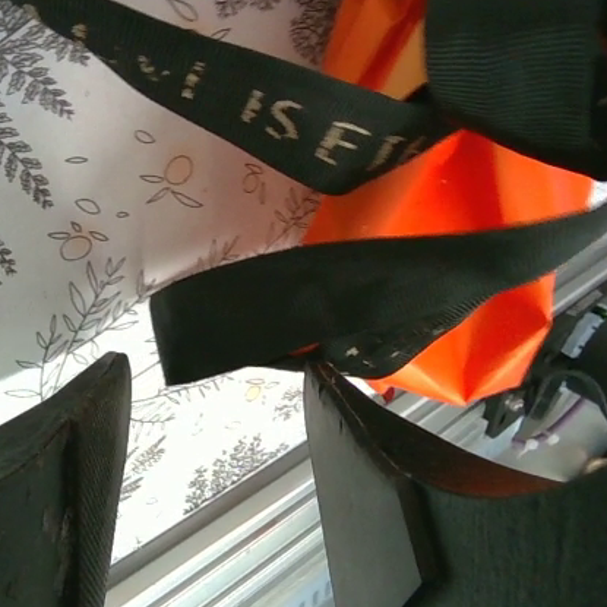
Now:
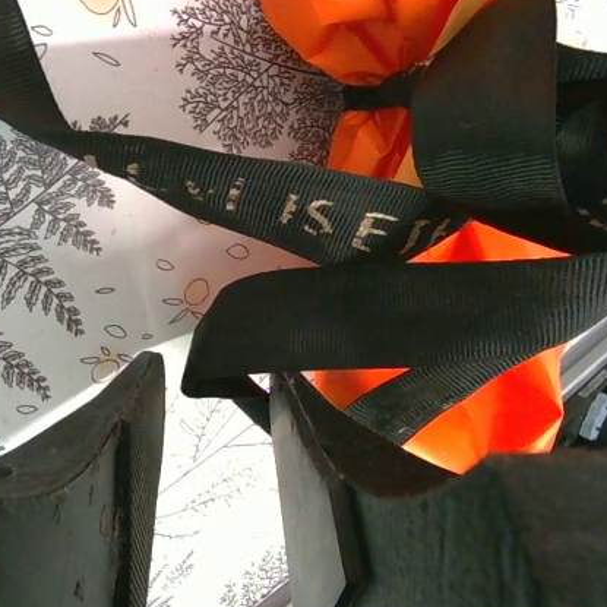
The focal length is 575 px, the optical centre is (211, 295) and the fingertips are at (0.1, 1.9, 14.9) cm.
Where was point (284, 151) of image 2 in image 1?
[285, 17]
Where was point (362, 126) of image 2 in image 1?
out of view
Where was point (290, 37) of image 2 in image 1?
out of view
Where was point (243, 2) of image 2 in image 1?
out of view
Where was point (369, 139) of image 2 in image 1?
[380, 4]
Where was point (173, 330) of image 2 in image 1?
[151, 209]
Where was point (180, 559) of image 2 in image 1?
[151, 443]
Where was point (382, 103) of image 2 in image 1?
out of view
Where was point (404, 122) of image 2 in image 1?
out of view
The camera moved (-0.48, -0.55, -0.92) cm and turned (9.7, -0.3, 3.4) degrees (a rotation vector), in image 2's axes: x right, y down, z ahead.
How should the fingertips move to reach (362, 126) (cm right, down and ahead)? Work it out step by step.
Match in image 1: out of view, so can't triangulate
Depth by eye ≈ 14.8 cm
Right of the camera = (x − centre x) × depth ÷ focal length = (362 − 211) × 14.8 ÷ 575 = 3.9 cm
Down from the camera = (y − centre y) × depth ÷ focal length = (126 − 295) × 14.8 ÷ 575 = -4.3 cm
Offset = (right, down, depth) − fingertips = (3.9, -4.3, 14.8) − (0.1, 1.9, 14.9) = (3.8, -6.2, -0.1) cm
Between the fingers? no
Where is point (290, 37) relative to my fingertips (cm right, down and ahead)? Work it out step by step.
Match in image 1: out of view, so can't triangulate
Depth by eye ≈ 14.0 cm
Right of the camera = (x − centre x) × depth ÷ focal length = (290 − 211) × 14.0 ÷ 575 = 1.9 cm
Down from the camera = (y − centre y) × depth ÷ focal length = (37 − 295) × 14.0 ÷ 575 = -6.3 cm
Offset = (right, down, depth) − fingertips = (1.9, -6.3, 14.0) − (0.1, 1.9, 14.9) = (1.8, -8.2, -0.9) cm
Between the fingers? no
